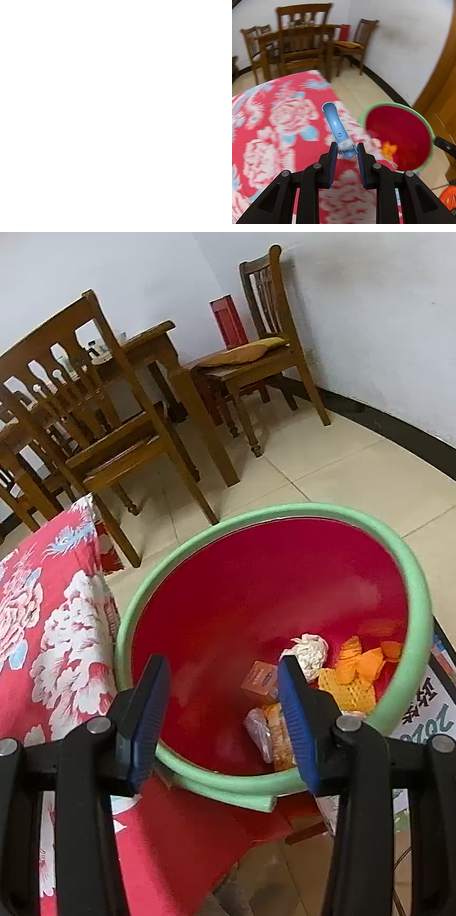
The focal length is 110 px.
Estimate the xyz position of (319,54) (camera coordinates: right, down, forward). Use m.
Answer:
(-0.222, -0.511, 0.828)

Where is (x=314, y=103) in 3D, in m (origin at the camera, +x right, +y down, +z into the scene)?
(-0.072, -0.022, 0.256)

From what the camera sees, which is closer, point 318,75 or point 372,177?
point 372,177

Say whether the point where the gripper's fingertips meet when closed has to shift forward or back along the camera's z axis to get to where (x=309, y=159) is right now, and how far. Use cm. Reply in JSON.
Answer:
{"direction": "forward", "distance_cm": 3.2}

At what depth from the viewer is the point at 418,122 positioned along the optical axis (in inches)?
12.03

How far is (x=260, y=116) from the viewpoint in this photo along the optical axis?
0.20 m

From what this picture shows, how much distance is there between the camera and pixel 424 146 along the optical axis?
259 mm

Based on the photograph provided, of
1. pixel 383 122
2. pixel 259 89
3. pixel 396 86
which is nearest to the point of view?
pixel 259 89

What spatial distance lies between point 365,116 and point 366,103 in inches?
35.35

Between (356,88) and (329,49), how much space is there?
23.33 inches

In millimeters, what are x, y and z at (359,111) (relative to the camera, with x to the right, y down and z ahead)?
(150, -3, 1051)

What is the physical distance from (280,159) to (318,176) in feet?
0.42

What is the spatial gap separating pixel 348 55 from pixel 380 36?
0.91 meters

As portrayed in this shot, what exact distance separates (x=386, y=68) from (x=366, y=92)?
43.0 centimetres

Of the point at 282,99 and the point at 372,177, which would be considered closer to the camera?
the point at 372,177

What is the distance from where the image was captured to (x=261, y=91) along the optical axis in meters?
0.27

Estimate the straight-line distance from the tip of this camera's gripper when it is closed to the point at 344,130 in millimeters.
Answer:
20

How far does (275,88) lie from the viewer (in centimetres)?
28.6

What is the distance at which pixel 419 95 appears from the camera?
35.08 inches

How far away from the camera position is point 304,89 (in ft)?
0.96

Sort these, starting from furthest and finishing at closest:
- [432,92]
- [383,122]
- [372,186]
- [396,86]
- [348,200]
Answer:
[396,86] → [432,92] → [383,122] → [348,200] → [372,186]

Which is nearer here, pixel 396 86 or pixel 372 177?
pixel 372 177

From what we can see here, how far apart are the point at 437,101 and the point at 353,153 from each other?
1311mm

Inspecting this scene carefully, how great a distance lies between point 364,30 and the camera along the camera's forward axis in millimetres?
1218

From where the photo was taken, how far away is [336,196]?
0.401 feet

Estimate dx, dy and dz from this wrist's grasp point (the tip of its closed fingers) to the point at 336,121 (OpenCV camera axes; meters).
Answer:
(-0.015, -0.030, 0.010)

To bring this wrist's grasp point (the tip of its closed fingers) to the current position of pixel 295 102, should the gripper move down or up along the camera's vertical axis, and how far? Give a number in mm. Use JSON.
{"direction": "up", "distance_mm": 67}
